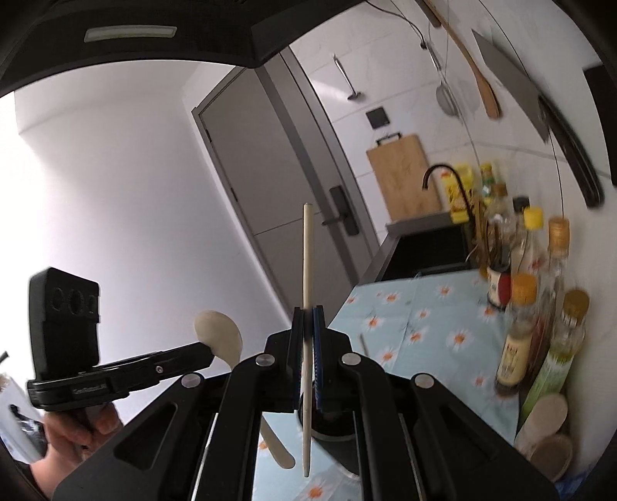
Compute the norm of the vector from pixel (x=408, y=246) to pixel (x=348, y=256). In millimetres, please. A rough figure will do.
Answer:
distance from pixel (x=408, y=246) to pixel (x=348, y=256) is roughly 489 mm
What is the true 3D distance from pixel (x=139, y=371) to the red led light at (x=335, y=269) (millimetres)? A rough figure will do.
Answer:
I don't see the red led light anywhere in the frame.
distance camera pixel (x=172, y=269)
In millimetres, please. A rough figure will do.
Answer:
Looking through the camera, pixel (x=172, y=269) is about 1294 mm away.
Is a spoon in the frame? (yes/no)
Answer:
yes
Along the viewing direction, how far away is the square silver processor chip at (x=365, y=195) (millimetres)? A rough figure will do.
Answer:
I can't spot any square silver processor chip.
